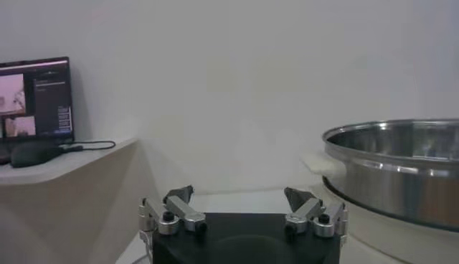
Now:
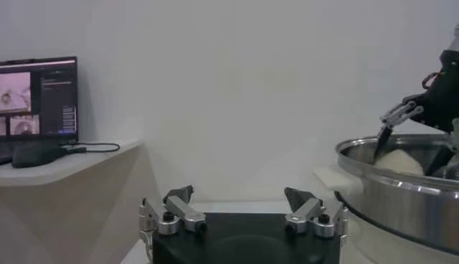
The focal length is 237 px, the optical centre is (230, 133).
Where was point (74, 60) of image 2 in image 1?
[67, 60]
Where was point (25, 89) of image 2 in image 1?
[19, 91]
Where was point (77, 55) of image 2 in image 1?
[70, 55]
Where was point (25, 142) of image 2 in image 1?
[22, 143]
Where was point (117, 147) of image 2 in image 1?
[113, 144]
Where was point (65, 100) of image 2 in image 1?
[59, 101]
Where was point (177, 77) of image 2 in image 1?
[169, 73]
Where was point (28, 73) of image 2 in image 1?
[21, 75]
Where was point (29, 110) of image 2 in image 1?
[23, 111]
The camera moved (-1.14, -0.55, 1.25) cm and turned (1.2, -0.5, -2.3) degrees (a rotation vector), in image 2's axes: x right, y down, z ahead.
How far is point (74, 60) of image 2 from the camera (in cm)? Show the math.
Same point in image 1: (67, 60)
Lens distortion: small
Corrected for the turn = (67, 60) rotated by (-1.2, 0.5, 2.3) degrees = (74, 59)
Disparity in y = 59 - 60 = -1 px, too small to triangulate
Depth ≈ 69.8 cm
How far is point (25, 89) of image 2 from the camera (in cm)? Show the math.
Same point in image 1: (19, 91)
Lens distortion: small
Corrected for the turn = (19, 91) rotated by (-1.2, 0.5, 2.3) degrees = (25, 88)
Disparity in y = 88 - 89 = -1 px, too small to triangulate
Depth ≈ 71.3 cm
